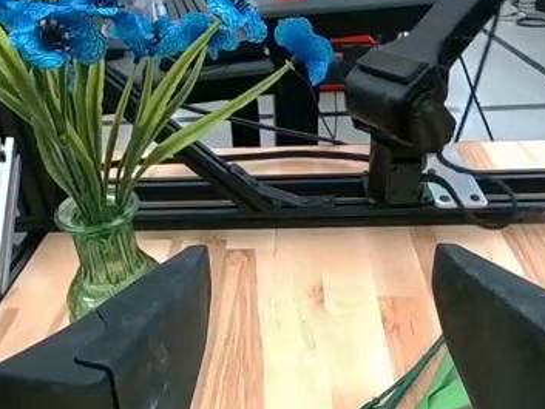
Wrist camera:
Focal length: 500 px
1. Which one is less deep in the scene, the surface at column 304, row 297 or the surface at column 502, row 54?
The surface at column 304, row 297.
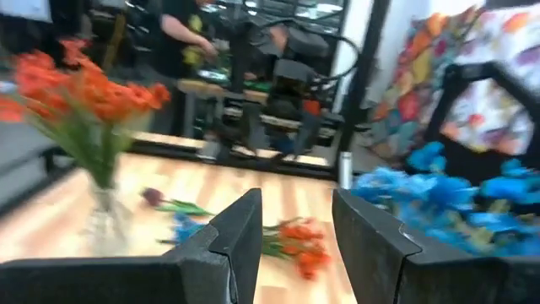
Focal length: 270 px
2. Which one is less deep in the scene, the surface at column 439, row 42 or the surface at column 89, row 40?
The surface at column 439, row 42.
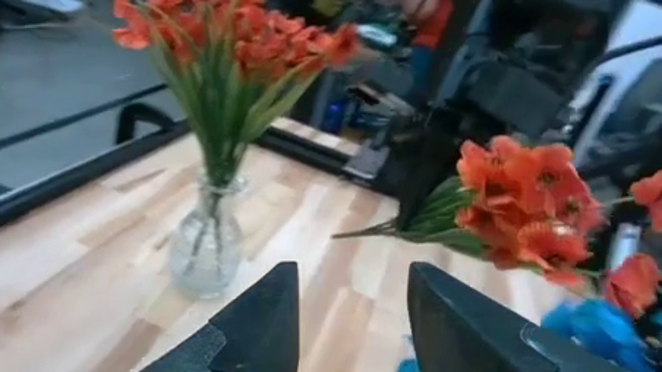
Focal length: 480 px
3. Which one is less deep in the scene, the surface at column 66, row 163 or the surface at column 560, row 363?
The surface at column 560, row 363.
